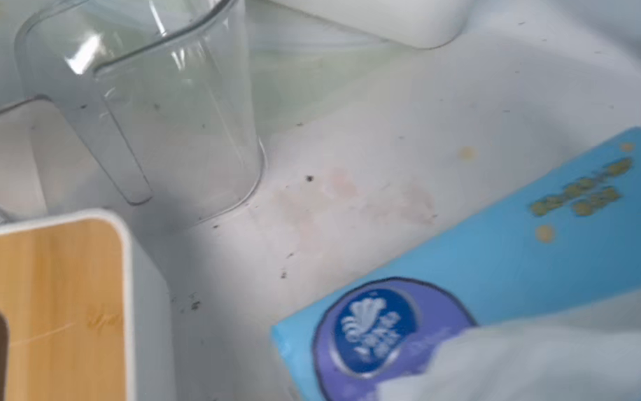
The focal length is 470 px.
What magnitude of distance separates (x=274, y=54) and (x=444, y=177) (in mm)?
110

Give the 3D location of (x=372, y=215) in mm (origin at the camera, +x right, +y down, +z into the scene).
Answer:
(22, 7, 231)

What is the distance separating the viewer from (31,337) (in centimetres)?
13.1

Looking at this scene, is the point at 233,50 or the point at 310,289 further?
the point at 310,289

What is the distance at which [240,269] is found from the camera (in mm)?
215

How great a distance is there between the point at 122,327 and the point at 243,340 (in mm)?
76

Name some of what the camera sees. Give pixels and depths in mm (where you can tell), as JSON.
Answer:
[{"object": "tissue paper", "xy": [558, 334]}, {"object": "tissue box", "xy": [48, 392], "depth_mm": 125}]

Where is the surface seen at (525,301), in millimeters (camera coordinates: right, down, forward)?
(56, 28, 149)

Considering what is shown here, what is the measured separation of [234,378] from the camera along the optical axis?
0.194m

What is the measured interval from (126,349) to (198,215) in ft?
0.323

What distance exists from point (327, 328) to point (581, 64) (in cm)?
20.2

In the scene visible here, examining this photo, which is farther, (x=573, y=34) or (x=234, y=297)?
(x=573, y=34)

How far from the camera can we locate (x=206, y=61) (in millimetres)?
157

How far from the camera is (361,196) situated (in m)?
0.235

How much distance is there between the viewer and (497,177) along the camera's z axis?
0.242 m

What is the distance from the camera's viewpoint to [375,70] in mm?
268

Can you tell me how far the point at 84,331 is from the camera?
0.132m

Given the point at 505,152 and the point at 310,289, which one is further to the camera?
the point at 505,152
